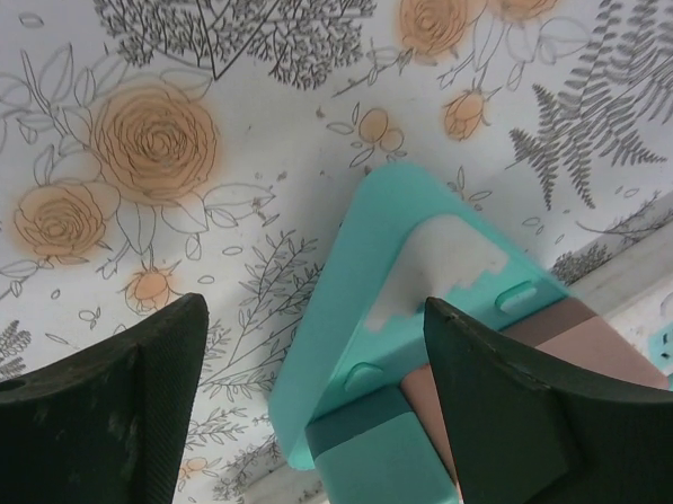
### To get my fingers lined up with the power strip, which way and how far do I move sideways? Answer in centimeters.
15.6 centimeters to the right

### Is the gripper going to be short of the power strip even after moving 2 centimeters in the direction it points? Return a boolean.
true

